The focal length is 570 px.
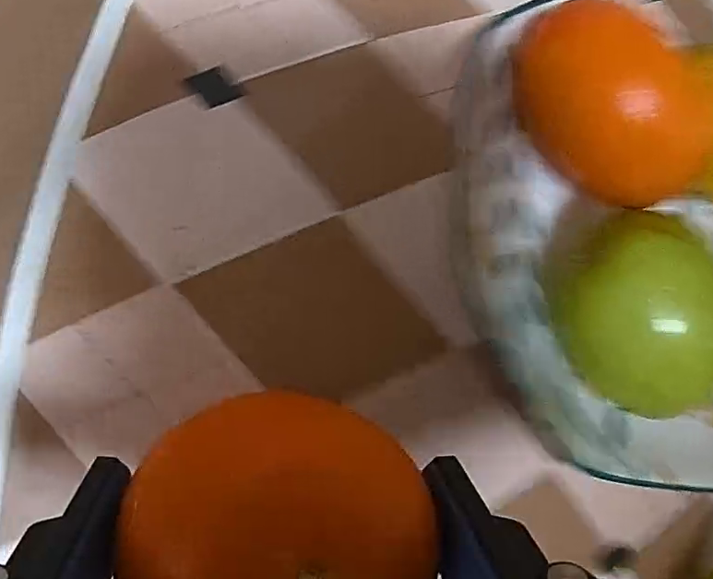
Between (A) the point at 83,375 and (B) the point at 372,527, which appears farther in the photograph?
(A) the point at 83,375

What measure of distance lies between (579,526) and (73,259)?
17.6 cm

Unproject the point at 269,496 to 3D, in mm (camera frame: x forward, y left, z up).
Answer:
(84, 13, -33)

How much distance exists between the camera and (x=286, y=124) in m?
0.157

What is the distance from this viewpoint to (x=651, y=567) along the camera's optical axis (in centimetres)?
17.4

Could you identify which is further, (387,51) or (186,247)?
(387,51)

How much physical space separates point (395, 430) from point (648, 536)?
0.113m

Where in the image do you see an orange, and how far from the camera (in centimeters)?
[277,547], 8.1 centimeters

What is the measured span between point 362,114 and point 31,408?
0.125 m

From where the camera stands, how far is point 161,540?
8.0 centimetres

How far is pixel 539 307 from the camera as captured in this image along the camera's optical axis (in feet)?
0.516

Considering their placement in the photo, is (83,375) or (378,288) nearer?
(83,375)

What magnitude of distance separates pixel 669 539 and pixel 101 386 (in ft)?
0.671

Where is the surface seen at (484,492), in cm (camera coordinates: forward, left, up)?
(15.9, -4.0, -6.0)

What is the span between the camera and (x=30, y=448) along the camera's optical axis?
4.98 inches

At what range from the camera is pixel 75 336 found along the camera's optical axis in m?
0.134

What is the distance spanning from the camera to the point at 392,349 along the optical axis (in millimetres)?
156

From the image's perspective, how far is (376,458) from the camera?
0.318ft
